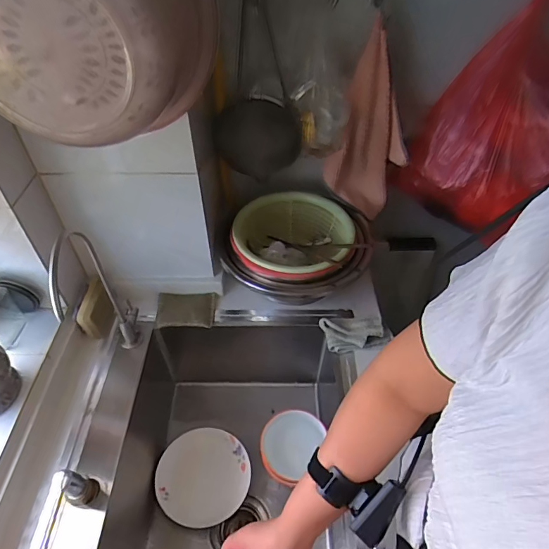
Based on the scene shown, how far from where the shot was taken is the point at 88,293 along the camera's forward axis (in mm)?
764

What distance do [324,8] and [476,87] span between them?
1.070ft

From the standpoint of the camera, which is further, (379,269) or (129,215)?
(379,269)

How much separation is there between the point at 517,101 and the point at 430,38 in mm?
193

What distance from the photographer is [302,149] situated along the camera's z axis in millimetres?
850

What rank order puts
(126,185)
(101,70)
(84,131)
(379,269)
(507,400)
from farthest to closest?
(379,269) → (126,185) → (84,131) → (101,70) → (507,400)

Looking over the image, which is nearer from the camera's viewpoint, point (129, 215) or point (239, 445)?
point (129, 215)

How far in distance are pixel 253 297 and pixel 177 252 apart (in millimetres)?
177

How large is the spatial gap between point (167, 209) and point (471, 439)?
605 mm

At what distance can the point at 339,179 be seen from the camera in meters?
0.87

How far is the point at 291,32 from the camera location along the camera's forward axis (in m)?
0.89

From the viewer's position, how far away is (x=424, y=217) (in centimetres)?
108.1

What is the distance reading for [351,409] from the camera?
0.46 meters

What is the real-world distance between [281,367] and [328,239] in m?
0.34

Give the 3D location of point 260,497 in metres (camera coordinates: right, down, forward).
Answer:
(-0.027, 0.429, 0.790)

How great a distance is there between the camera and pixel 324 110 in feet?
2.50

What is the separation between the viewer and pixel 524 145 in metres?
0.76

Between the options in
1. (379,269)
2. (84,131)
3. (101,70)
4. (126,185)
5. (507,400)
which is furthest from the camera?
(379,269)

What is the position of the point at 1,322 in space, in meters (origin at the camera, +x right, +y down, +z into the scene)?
(-0.477, 0.083, 0.715)

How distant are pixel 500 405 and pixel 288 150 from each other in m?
0.69

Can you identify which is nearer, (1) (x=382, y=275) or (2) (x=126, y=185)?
(2) (x=126, y=185)

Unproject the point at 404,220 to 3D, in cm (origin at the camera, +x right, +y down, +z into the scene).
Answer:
(34.3, -14.3, 108.7)

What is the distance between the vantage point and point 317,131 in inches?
33.03
